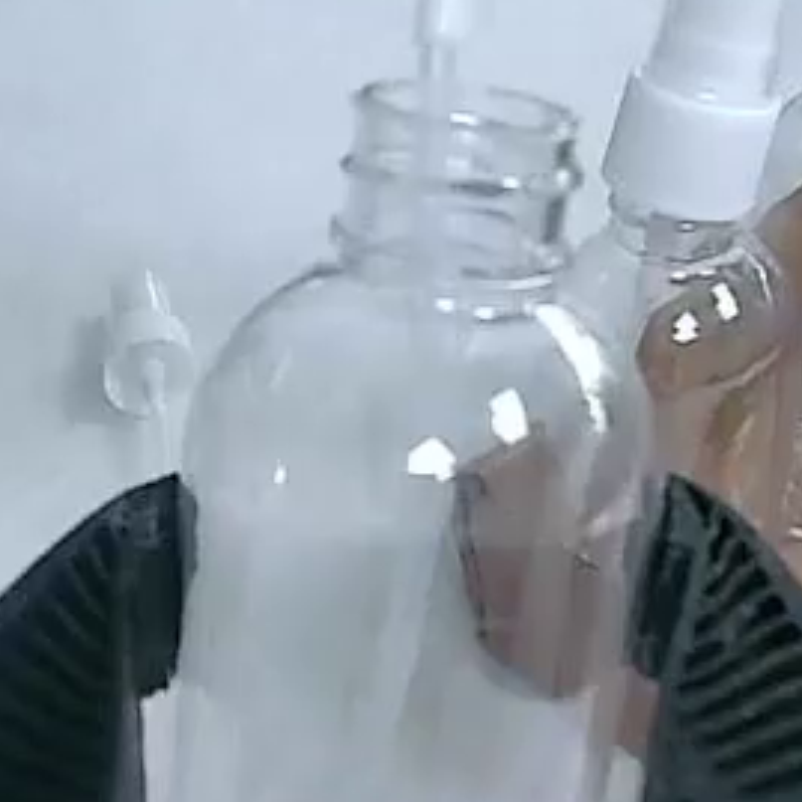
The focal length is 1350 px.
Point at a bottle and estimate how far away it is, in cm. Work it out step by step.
Position in the image: (418, 451)
Endpoints: (196, 552), (628, 572)
Apparent size = √((628 − 196)² + (572 − 552)²) = 432 px
True size ≈ 3.9 cm
Distance = focal length × true size / apparent size = 1350 × 3.9 / 432 = 12.2 cm
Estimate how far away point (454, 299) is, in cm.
11.4
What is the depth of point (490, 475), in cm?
11.4
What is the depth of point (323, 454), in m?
0.12
